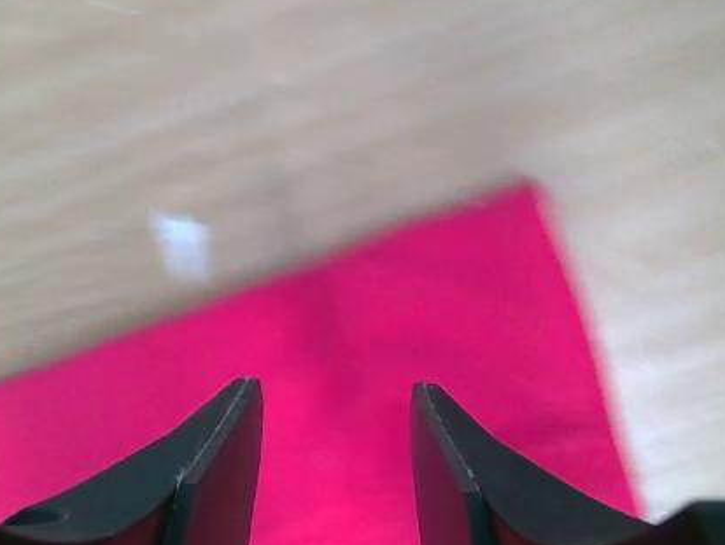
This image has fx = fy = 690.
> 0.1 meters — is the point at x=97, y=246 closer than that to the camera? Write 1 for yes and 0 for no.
0
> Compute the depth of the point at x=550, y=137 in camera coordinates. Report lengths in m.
About 0.269 meters.
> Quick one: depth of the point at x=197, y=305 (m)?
Roughly 0.275 meters from the viewpoint.
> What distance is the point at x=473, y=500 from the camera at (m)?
0.080 meters, roughly.
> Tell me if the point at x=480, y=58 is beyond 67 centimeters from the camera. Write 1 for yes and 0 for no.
0
